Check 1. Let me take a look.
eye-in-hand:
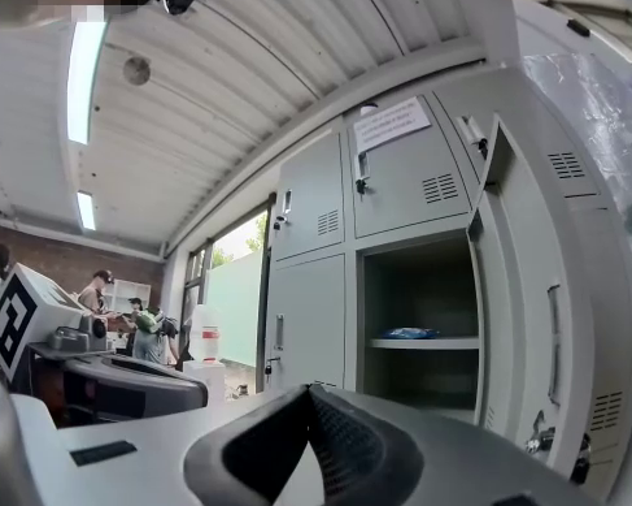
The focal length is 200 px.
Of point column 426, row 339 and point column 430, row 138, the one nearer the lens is point column 426, row 339.
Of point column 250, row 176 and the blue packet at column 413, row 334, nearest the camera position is the blue packet at column 413, row 334.
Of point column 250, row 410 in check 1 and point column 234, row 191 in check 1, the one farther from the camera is point column 234, row 191 in check 1.
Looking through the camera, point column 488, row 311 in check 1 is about 10 inches away.
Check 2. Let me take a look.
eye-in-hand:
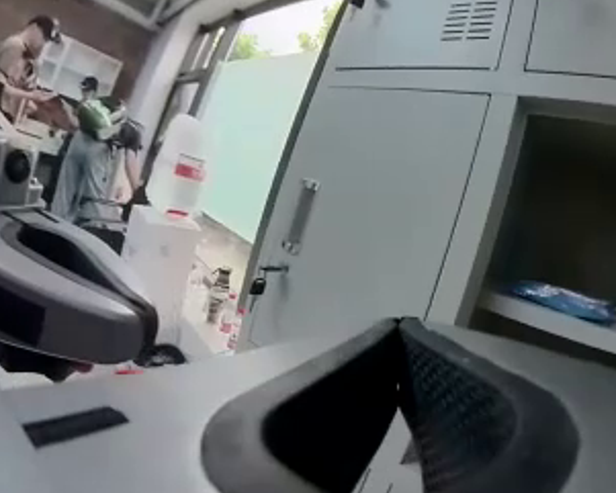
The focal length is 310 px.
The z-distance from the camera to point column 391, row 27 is 14 inches.
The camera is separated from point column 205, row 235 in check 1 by 118 inches.
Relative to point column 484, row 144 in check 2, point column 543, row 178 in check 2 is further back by 10 inches.
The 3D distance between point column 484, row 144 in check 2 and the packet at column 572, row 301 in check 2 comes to 8 inches.
